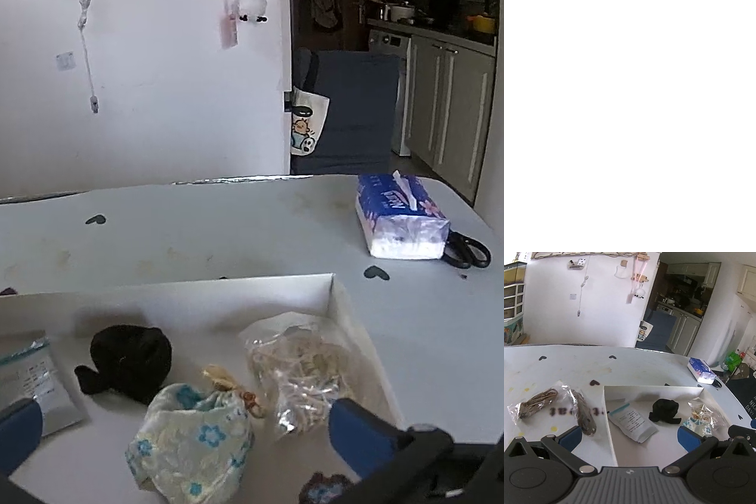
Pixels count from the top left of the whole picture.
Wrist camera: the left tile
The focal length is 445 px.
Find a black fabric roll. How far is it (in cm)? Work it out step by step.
Pixel: (129, 356)
Opposite edges: (90, 356), (170, 370)
Size in the image = √((170 - 90)² + (370 - 356)²) = 81 px
True size ≈ 6.2 cm
Distance from the camera = focal length × true size / size in the image = 445 × 6.2 / 81 = 34.1 cm
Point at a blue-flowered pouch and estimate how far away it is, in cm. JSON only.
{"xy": [192, 446], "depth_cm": 23.6}
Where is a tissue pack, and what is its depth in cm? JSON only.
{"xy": [398, 225], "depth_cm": 42.8}
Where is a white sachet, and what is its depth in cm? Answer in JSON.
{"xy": [37, 386], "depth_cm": 33.4}
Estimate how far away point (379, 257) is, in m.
0.456
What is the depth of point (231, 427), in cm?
24.3
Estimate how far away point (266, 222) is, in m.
0.534
